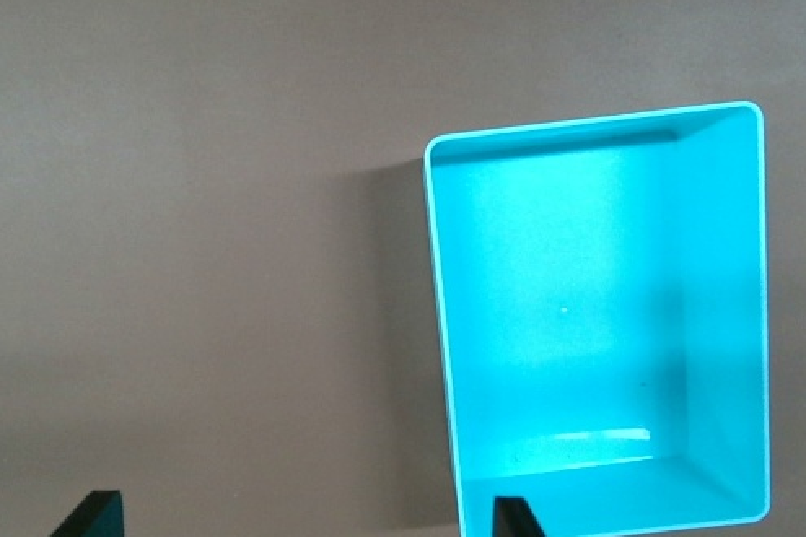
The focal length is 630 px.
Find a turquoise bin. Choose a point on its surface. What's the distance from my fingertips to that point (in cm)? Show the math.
Where the fingertips would meet: at (314, 508), depth ≈ 16.4 cm
Turquoise bin: at (600, 243), depth ≈ 56.5 cm
Ahead = object depth - fingertip depth = 56.5 - 16.4 = 40.1 cm
Right of the fingertips ≈ 23.0 cm
Down from the fingertips ≈ -9.2 cm
Distance = √(ahead² + right² + down²) = √(40.1² + 23.0² + (-9.2)²) = 47.1 cm
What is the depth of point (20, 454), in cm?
58.5
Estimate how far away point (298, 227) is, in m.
0.560
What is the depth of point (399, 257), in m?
0.565
